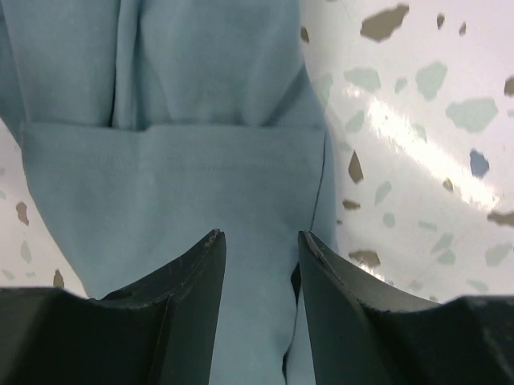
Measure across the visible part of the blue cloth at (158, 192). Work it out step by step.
Actual size ≈ 18.5 cm
Edges: (30, 192), (333, 192)
Apparent size = 333 - 30 = 303 px
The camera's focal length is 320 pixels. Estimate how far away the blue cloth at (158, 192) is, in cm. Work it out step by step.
Depth = focal length · actual size / apparent size = 320 · 18.5 / 303 = 19.5 cm
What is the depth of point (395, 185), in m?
0.183
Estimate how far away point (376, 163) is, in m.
0.182
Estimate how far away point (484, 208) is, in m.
0.175
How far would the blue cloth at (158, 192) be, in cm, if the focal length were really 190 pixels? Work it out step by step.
Depth = focal length · actual size / apparent size = 190 · 18.5 / 303 = 11.6 cm
